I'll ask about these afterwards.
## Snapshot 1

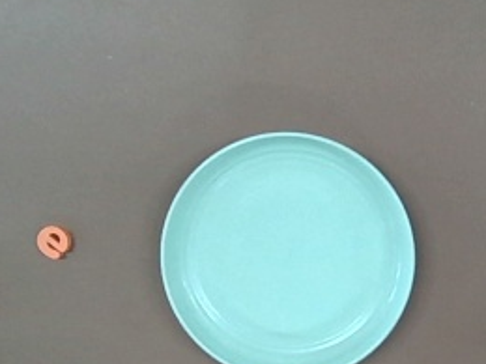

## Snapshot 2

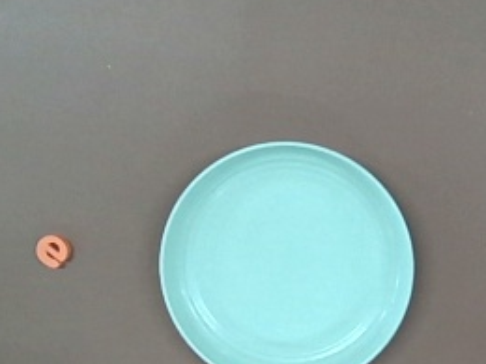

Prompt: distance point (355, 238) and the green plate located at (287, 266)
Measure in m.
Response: 0.060 meters

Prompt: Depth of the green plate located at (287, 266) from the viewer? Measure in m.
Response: 0.581 meters

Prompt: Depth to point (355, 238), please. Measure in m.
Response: 0.569 meters

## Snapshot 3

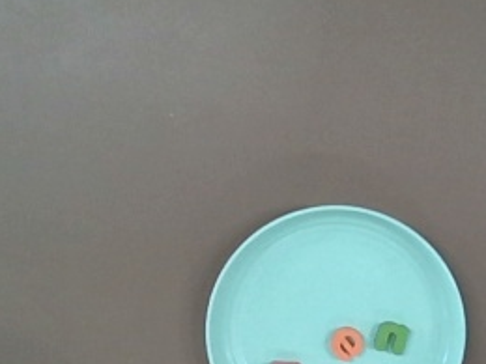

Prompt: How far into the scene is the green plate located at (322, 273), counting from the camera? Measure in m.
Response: 0.558 meters

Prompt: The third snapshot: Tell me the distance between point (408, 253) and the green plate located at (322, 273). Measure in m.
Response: 0.069 meters

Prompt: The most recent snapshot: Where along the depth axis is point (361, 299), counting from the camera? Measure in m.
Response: 0.554 meters

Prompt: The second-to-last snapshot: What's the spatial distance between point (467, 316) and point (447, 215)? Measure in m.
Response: 0.085 meters

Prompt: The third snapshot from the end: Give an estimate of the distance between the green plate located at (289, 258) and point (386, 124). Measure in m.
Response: 0.132 meters

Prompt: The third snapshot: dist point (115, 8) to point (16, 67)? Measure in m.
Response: 0.090 meters

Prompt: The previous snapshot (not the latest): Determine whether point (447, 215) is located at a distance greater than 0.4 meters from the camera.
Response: yes

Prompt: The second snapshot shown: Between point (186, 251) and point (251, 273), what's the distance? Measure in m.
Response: 0.055 meters

